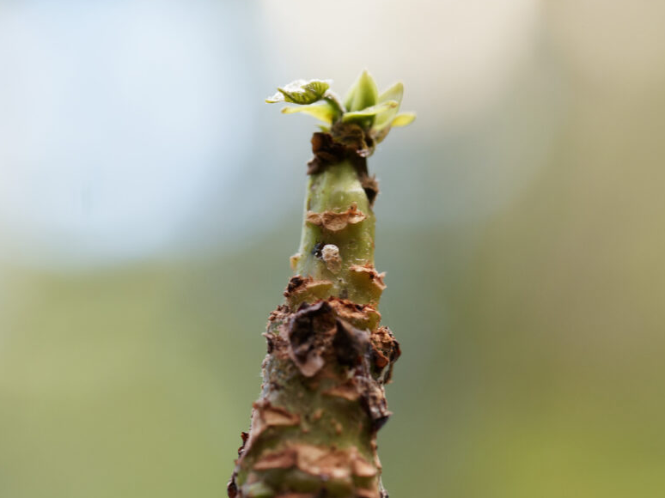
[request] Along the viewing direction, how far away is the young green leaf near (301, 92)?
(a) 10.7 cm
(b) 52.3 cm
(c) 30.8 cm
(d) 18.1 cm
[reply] a
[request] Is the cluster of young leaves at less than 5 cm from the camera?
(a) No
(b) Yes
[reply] a
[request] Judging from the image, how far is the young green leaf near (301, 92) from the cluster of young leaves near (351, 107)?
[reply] 1.1 cm.
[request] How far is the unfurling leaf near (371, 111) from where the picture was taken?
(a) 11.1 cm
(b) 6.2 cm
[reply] a
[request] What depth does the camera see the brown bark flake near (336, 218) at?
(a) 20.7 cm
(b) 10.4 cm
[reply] b
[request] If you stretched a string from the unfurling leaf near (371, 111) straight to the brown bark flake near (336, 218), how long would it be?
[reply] 1.7 cm.
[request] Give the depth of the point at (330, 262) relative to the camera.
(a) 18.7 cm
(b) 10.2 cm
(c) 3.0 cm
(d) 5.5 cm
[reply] b
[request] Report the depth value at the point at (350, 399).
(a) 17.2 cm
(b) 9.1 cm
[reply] b
